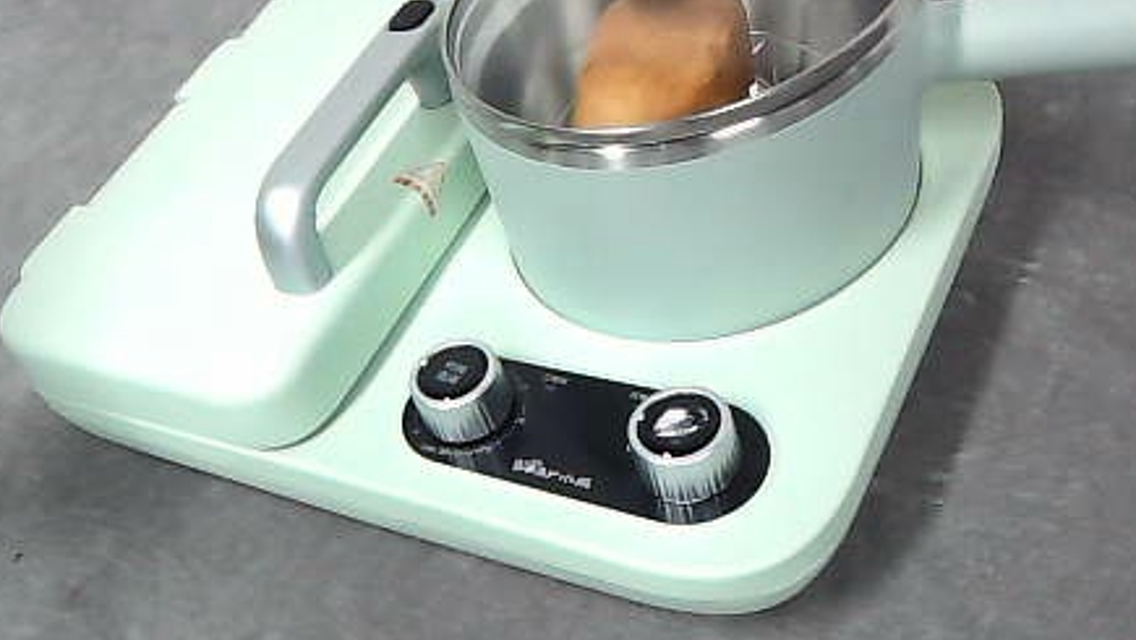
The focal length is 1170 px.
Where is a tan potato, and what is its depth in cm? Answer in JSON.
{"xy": [672, 43], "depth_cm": 38.5}
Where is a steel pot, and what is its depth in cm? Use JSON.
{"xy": [709, 225], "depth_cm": 37.3}
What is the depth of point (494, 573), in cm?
44.8
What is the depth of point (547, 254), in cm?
41.6
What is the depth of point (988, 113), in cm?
43.7
